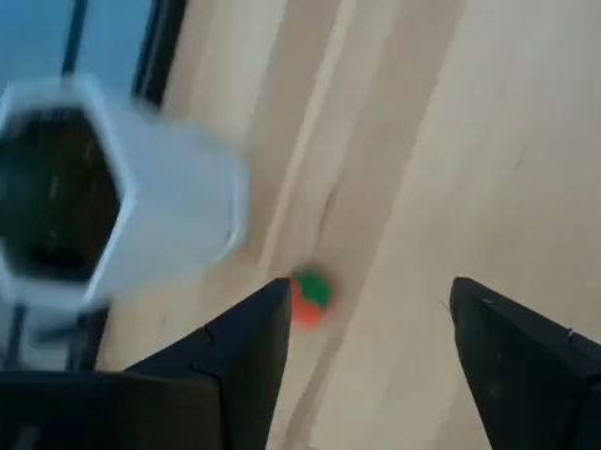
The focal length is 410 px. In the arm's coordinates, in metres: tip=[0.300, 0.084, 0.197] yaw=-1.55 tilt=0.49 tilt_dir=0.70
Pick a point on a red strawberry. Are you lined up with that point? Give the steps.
Red strawberry: at (308, 298)
Where the gripper would land: (428, 261)
Offset right in the picture ≈ -0.082 m
Offset up in the picture ≈ -0.026 m
Picture right, in the arm's axes = (cos(yaw), sin(yaw)) = (cos(-1.55), sin(-1.55)) = (0.021, -1.000)
Picture up, in the arm's axes = (-sin(yaw), cos(yaw)) = (1.000, 0.021)
Move = offset right × picture right + offset up × picture up = -0.082 × (0.021, -1.000) + (-0.026) × (1.000, 0.021) = (-0.028, 0.081) m
Target = tip + move = (0.300, 0.084) + (-0.028, 0.081) = (0.272, 0.165) m
Distance to move = √((-0.028)² + 0.081²) = 0.086 m
Lined up (within 0.02 m)? 0.086 ≥ 0.02, so no
